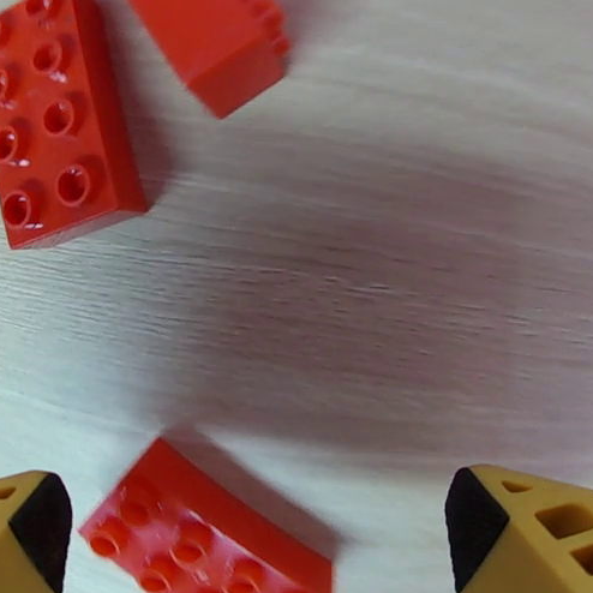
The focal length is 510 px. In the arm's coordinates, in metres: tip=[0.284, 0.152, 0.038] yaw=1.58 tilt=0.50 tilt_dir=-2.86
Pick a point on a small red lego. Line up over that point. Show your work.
Small red lego: at (193, 545)
Going straight down, the gripper lands at: (277, 447)
Offset right in the picture ≈ -0.018 m
Offset up in the picture ≈ -0.021 m
Picture right, in the arm's axes = (cos(yaw), sin(yaw)) = (cos(1.58), sin(1.58)) = (-0.009, 1.000)
Picture up, in the arm's axes = (-sin(yaw), cos(yaw)) = (-1.000, -0.009)
Move = offset right · picture right + offset up · picture up = -0.018 · (-0.009, 1.000) + (-0.021) · (-1.000, -0.009) = (0.021, -0.018) m
Goal = tip + move = (0.284, 0.152) + (0.021, -0.018) = (0.305, 0.134) m
Distance to move = √(0.021² + (-0.018)²) = 0.028 m
Already lined up (within 0.02 m)? 0.028 ≥ 0.02, so no
